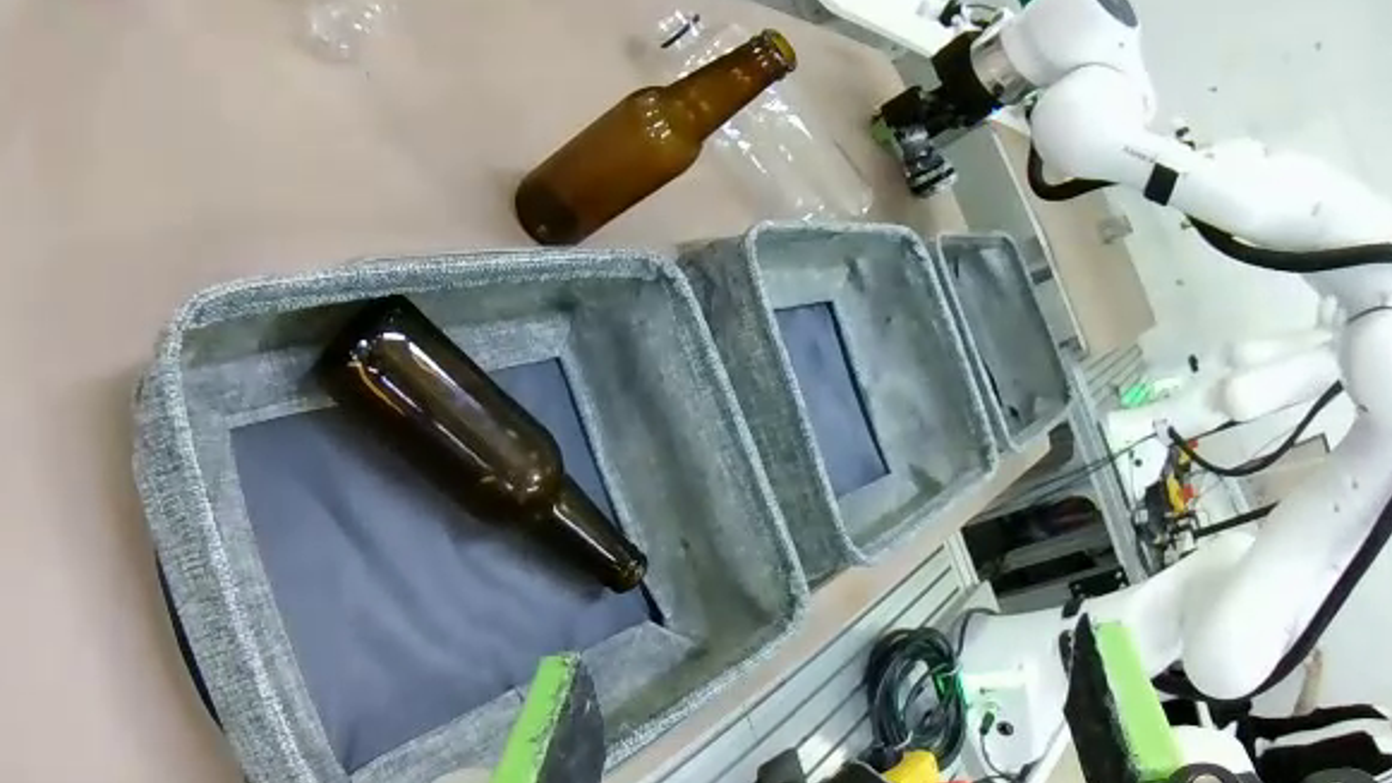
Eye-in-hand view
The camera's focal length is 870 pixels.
### Could you tell me whether the brown bottle located at [645, 140] would fit into a gap 3 cm wide? Answer yes or no.
No.

### Depth to the brown bottle located at [645, 140], please.
44.5 cm.

